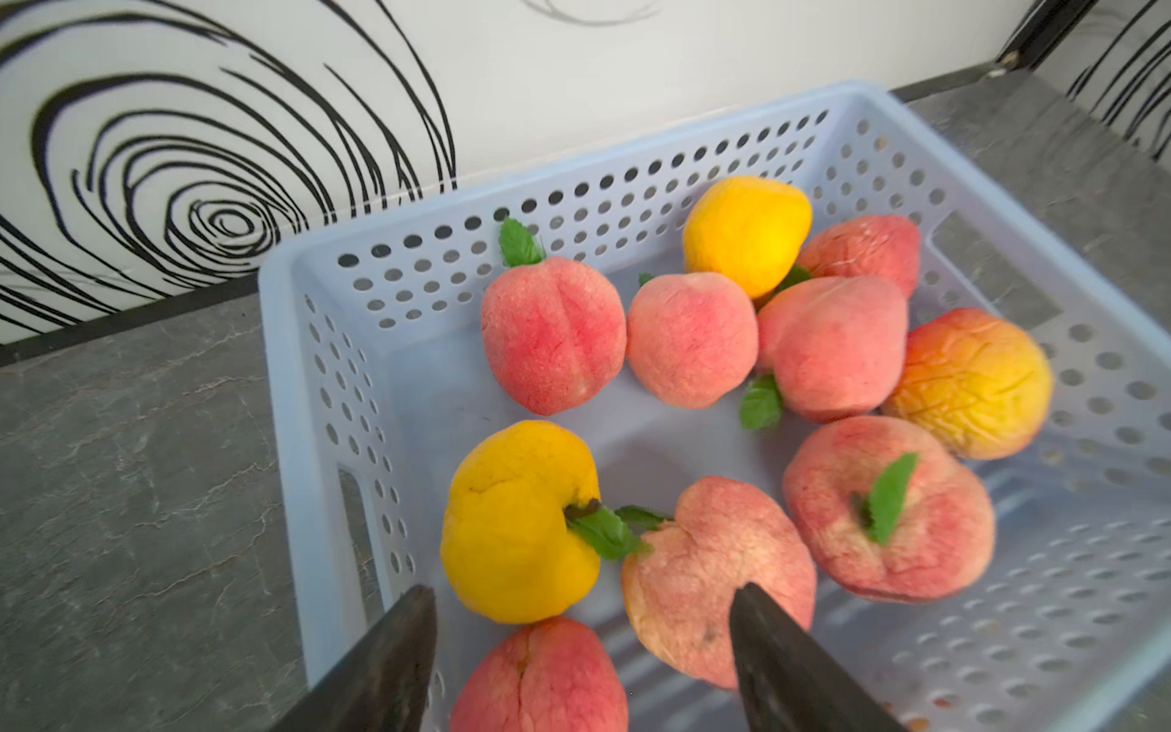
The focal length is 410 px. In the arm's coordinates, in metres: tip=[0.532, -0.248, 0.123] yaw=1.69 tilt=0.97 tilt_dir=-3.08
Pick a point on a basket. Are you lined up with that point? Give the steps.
Basket: at (1034, 651)
Going straight down, the gripper lands at: (570, 603)
Offset right in the image ≈ 0.161 m
Offset up in the image ≈ -0.015 m
Image right, in the arm's axes = (cos(yaw), sin(yaw)) = (cos(1.69), sin(1.69)) = (-0.119, 0.993)
Image up, in the arm's axes = (-sin(yaw), cos(yaw)) = (-0.993, -0.119)
Move = offset right * image right + offset up * image up = 0.161 * (-0.119, 0.993) + (-0.015) * (-0.993, -0.119) = (-0.004, 0.162) m
New position = tip + move = (0.532, -0.248) + (-0.004, 0.162) = (0.528, -0.086) m
Distance to move = sqrt((-0.004)^2 + 0.162^2) = 0.162 m
Lined up (within 0.02 m)? 0.162 >= 0.02, so no
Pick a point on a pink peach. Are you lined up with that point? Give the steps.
Pink peach: at (546, 684)
Going straight down, the gripper lands at: (570, 603)
Offset right in the image ≈ -0.008 m
Offset up in the image ≈ -0.022 m
Image right, in the arm's axes = (cos(yaw), sin(yaw)) = (cos(1.69), sin(1.69)) = (-0.119, 0.993)
Image up, in the arm's axes = (-sin(yaw), cos(yaw)) = (-0.993, -0.119)
Move = offset right * image right + offset up * image up = -0.008 * (-0.119, 0.993) + (-0.022) * (-0.993, -0.119) = (0.023, -0.005) m
New position = tip + move = (0.532, -0.248) + (0.023, -0.005) = (0.555, -0.253) m
Distance to move = sqrt(0.023^2 + (-0.005)^2) = 0.024 m
Lined up (within 0.02 m)? 0.024 >= 0.02, so no
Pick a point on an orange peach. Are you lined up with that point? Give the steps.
Orange peach: at (693, 316)
Going straight down, the gripper lands at: (570, 603)
Offset right in the image ≈ 0.053 m
Offset up in the image ≈ 0.104 m
Image right, in the arm's axes = (cos(yaw), sin(yaw)) = (cos(1.69), sin(1.69)) = (-0.119, 0.993)
Image up, in the arm's axes = (-sin(yaw), cos(yaw)) = (-0.993, -0.119)
Move = offset right * image right + offset up * image up = 0.053 * (-0.119, 0.993) + 0.104 * (-0.993, -0.119) = (-0.110, 0.040) m
New position = tip + move = (0.532, -0.248) + (-0.110, 0.040) = (0.422, -0.208) m
Distance to move = sqrt((-0.110)^2 + 0.040^2) = 0.117 m
Lined up (within 0.02 m)? 0.117 >= 0.02, so no
